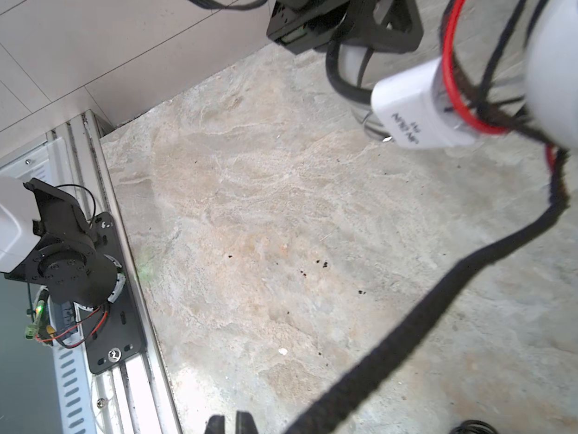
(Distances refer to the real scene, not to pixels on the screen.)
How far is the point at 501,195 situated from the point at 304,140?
227 millimetres

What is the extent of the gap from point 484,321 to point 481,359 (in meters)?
0.034

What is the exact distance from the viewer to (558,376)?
31.1 cm

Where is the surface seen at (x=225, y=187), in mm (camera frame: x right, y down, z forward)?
(-91, -36, 425)

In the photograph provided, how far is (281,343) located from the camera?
32.9 cm

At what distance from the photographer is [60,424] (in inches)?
11.42

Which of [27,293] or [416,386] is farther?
[27,293]

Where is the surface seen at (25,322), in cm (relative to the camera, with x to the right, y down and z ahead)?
(-34.8, 12.9, 34.4)

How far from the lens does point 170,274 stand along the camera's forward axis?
0.371 m

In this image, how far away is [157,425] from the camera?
0.958 ft

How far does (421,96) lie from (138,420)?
1.184 ft

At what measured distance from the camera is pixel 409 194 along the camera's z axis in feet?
1.316

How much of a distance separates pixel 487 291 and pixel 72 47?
0.609 meters

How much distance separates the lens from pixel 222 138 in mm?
463

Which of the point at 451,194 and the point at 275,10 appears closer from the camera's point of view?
the point at 275,10

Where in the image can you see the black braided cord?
(418,312)

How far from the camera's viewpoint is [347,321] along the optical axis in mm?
338

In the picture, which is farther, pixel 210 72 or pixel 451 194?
pixel 210 72
